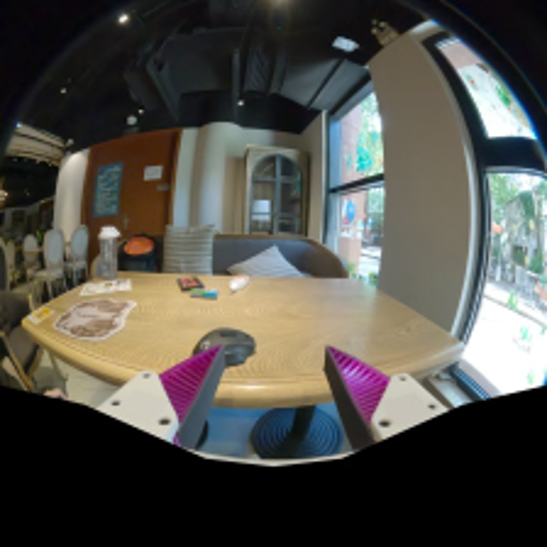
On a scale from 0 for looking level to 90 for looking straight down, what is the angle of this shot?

~13°

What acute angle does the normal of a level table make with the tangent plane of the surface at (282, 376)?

~90°

